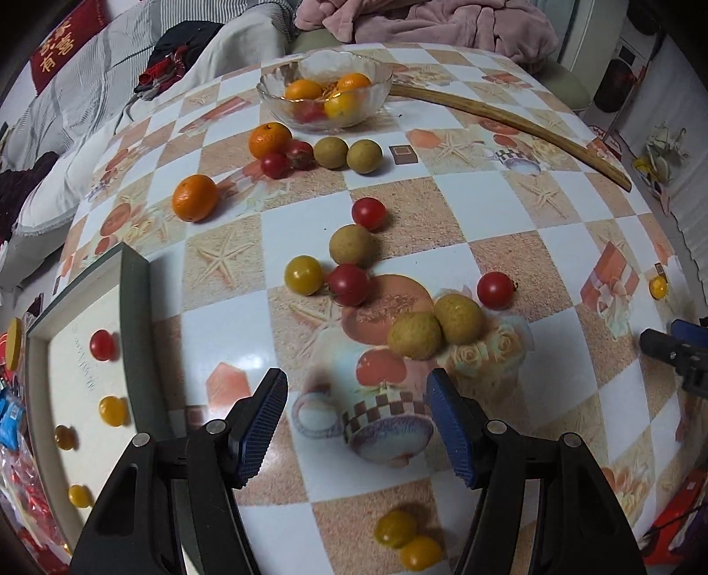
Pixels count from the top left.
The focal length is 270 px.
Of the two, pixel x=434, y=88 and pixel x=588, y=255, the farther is pixel x=434, y=88.
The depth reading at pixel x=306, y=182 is 0.19 meters.
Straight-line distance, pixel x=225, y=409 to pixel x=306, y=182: 0.17 meters.
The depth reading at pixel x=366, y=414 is 0.13 meters.
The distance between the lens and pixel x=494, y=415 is 0.13 meters.
